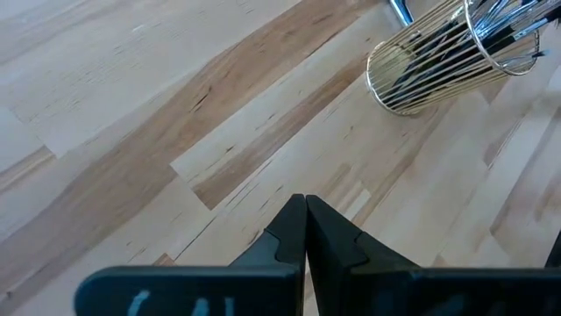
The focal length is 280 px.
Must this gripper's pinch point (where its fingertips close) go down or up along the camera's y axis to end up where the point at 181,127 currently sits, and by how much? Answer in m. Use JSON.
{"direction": "up", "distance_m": 0.043}

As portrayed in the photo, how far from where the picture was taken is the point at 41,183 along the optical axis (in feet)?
0.557

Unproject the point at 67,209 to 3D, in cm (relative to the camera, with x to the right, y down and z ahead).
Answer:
(-13.2, 3.0, 17.3)

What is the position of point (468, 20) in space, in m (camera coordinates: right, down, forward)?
(0.123, -0.092, 0.185)

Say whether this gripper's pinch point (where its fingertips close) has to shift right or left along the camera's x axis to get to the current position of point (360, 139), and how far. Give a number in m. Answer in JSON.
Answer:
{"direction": "right", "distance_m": 0.062}

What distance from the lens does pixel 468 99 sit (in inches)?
12.82

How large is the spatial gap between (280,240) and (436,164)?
10.84 inches

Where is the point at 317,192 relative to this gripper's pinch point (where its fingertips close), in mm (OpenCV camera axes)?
(20, 8, 129)

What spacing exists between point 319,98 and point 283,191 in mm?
89

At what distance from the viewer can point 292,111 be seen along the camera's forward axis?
0.239 metres

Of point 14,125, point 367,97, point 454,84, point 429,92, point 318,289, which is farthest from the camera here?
point 367,97

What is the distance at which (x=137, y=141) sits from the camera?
19.2 centimetres

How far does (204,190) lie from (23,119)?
117mm

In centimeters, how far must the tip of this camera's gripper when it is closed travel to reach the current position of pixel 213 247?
11.7

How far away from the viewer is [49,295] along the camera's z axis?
16.4 cm

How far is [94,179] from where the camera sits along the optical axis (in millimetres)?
180

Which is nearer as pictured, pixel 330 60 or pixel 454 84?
pixel 454 84

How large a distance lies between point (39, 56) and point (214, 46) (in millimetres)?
113

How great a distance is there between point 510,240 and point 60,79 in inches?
17.66

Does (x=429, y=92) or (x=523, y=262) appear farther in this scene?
(x=523, y=262)

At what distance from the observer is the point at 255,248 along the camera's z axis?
0.065 meters

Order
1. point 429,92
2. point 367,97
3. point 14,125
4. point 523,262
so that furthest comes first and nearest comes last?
point 523,262, point 367,97, point 429,92, point 14,125

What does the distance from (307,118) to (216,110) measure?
7.7 centimetres

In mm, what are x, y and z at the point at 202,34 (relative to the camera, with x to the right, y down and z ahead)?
(-62, -97, 219)

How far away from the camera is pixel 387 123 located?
27.6cm

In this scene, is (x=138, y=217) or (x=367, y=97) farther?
(x=367, y=97)

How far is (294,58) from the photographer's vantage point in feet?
0.810
